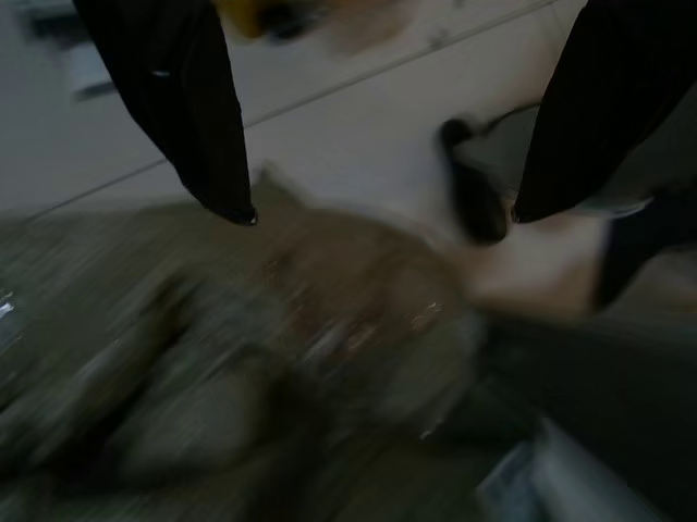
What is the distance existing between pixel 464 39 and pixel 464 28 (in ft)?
0.055

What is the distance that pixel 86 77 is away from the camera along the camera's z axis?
649 mm

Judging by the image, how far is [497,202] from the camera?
2.065ft

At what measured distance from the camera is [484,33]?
0.647m

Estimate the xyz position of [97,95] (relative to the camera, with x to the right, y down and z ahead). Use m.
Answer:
(-0.384, -0.266, 0.652)

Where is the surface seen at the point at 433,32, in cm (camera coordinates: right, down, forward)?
(12.8, -35.9, 64.8)

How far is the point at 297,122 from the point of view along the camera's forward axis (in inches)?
25.71

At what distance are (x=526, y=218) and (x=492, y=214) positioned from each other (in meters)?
0.543

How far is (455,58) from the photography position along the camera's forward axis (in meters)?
0.647

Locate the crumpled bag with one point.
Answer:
(217, 370)

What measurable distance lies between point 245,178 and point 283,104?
593 mm

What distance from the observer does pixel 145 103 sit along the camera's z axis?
7.3cm

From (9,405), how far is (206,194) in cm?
16.9

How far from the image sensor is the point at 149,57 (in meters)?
0.066

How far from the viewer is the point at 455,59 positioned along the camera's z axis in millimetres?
647
